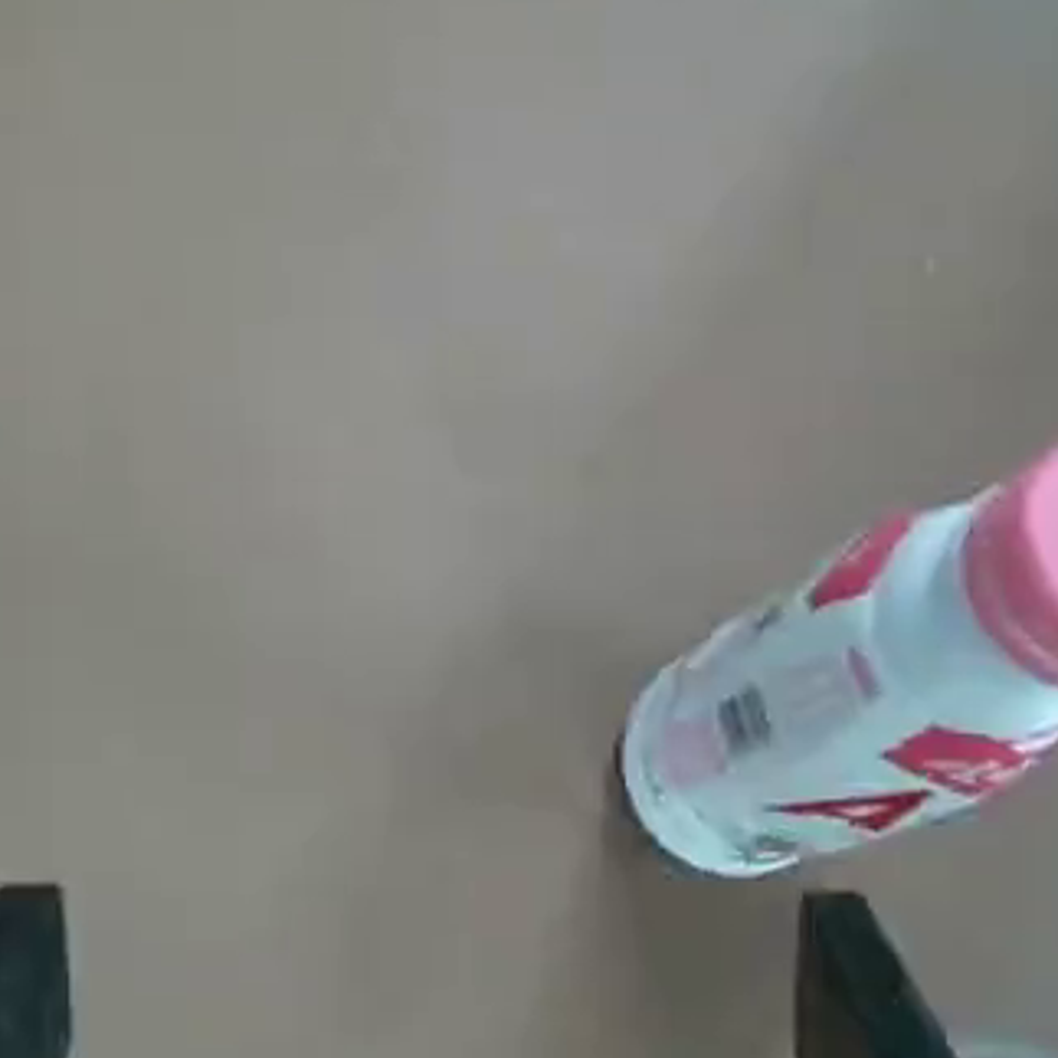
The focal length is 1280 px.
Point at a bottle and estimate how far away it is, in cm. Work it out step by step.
Position in the image: (882, 696)
Opposite edges: (848, 543), (1005, 785)
Apparent span = √((1005 − 848)² + (785 − 543)²) = 288 px
Physical span ≈ 5.7 cm
Depth = focal length × physical span / apparent span = 1280 × 5.7 / 288 = 25.3 cm
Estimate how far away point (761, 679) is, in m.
0.286
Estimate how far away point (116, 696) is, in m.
0.366
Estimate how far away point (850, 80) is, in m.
0.509
